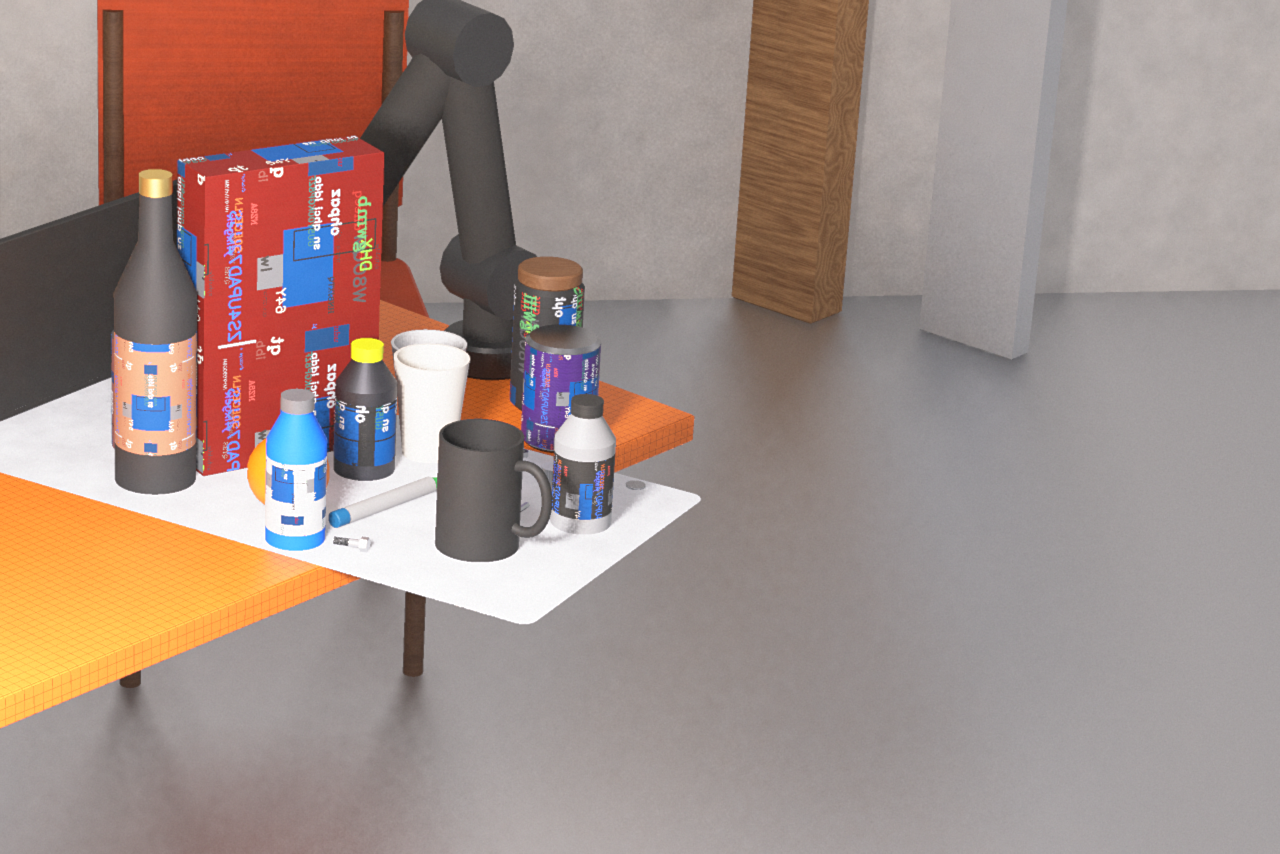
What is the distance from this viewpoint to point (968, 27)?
5.478m

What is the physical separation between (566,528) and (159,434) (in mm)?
386

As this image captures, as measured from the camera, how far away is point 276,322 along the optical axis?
3.032m

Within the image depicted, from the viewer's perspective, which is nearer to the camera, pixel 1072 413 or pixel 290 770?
pixel 290 770

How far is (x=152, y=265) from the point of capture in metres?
2.932

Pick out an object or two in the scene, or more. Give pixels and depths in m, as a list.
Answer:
- bottle [155, 354]: 2.950 m
- marker [382, 501]: 2.989 m

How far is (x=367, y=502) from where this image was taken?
9.771 feet

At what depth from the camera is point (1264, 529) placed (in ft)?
16.384

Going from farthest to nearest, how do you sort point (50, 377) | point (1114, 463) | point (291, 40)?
1. point (1114, 463)
2. point (291, 40)
3. point (50, 377)

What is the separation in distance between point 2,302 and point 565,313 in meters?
0.548

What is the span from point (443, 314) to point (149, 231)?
8.948ft

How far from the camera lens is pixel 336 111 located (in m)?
4.446

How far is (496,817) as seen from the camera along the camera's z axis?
13.206ft

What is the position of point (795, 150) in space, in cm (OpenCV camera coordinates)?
(27.2, -48.3, 563.1)

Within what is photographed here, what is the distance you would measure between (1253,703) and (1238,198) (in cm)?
172.3

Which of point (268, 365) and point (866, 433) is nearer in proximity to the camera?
point (268, 365)

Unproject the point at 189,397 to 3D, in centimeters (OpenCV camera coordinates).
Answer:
(-41.8, -2.7, 298.8)

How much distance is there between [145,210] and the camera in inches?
115.07
